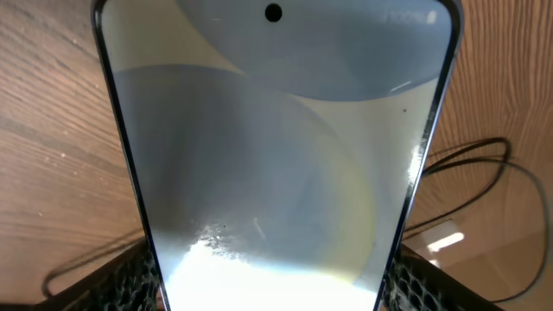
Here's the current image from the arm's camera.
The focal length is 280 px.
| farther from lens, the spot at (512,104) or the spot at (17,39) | the spot at (512,104) |
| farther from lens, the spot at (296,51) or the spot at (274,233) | the spot at (274,233) |
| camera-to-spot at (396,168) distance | 0.07 m |
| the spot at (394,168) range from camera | 0.07 m |
